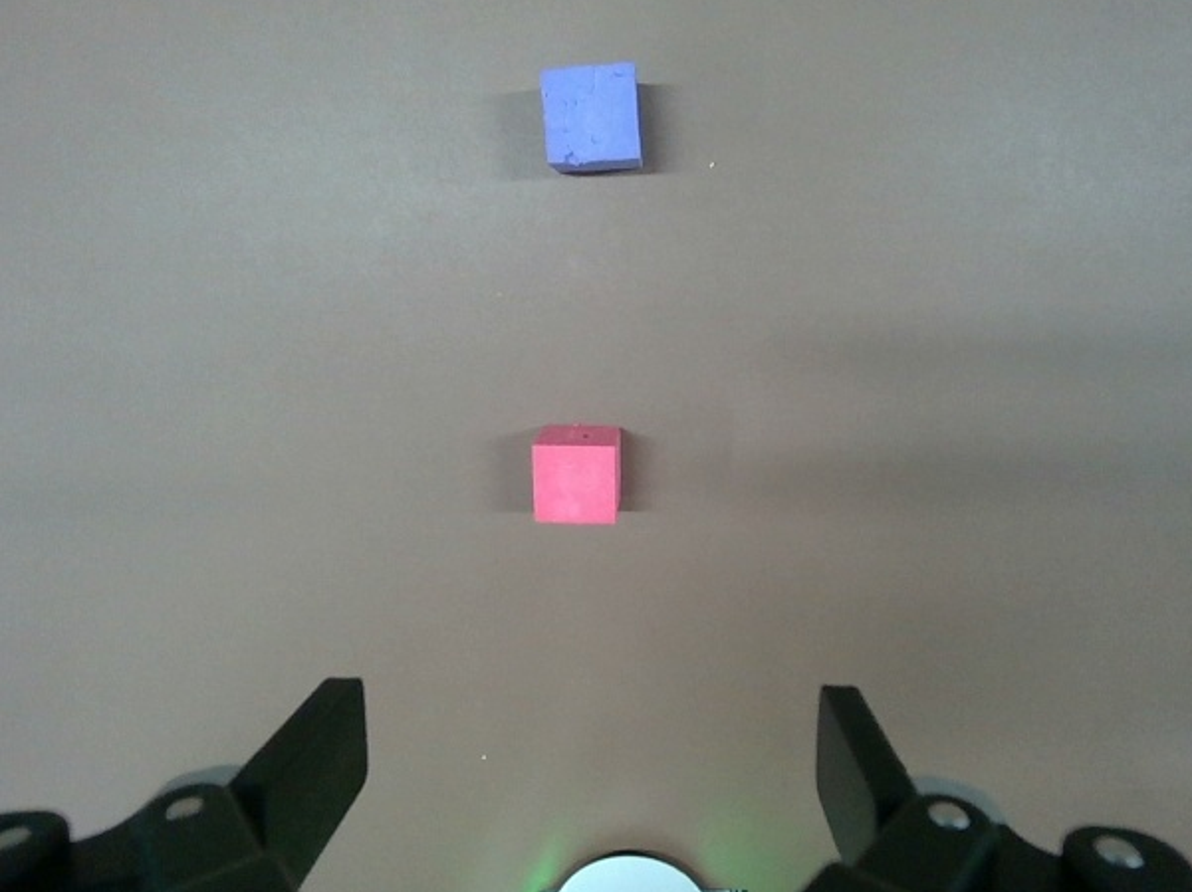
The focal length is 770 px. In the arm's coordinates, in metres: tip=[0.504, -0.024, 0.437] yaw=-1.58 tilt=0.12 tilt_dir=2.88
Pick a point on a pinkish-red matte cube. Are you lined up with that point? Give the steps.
Pinkish-red matte cube: at (576, 458)
Spot straight below the gripper: (643, 405)
Gap right in the picture ≈ -0.048 m
Gap up in the picture ≈ -0.028 m
Picture right, in the arm's axes = (cos(yaw), sin(yaw)) = (cos(-1.58), sin(-1.58)) = (-0.009, -1.000)
Picture up, in the arm's axes = (-sin(yaw), cos(yaw)) = (1.000, -0.009)
Move = gap right × picture right + gap up × picture up = -0.048 × (-0.009, -1.000) + (-0.028) × (1.000, -0.009) = (-0.028, 0.048) m
Goal = tip + move = (0.504, -0.024) + (-0.028, 0.048) = (0.476, 0.024) m
Distance to move = √((-0.028)² + 0.048²) = 0.056 m
Lined up (within 0.02 m)? 0.056 ≥ 0.02, so no
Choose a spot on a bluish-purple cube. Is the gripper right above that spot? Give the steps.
Bluish-purple cube: at (588, 102)
Spot straight below the gripper: (643, 405)
Gap right in the picture ≈ -0.031 m
Gap up in the picture ≈ 0.209 m
Picture right, in the arm's axes = (cos(yaw), sin(yaw)) = (cos(-1.58), sin(-1.58)) = (-0.009, -1.000)
Picture up, in the arm's axes = (-sin(yaw), cos(yaw)) = (1.000, -0.009)
Move = gap right × picture right + gap up × picture up = -0.031 × (-0.009, -1.000) + 0.209 × (1.000, -0.009) = (0.209, 0.029) m
Goal = tip + move = (0.504, -0.024) + (0.209, 0.029) = (0.713, 0.005) m
Distance to move = √(0.209² + 0.029²) = 0.211 m
Lined up (within 0.02 m)? 0.211 ≥ 0.02, so no
